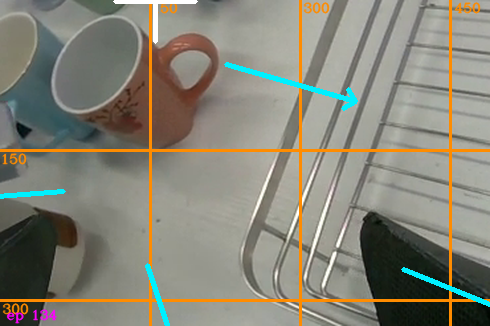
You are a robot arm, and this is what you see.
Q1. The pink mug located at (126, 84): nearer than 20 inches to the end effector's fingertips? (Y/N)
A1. Y

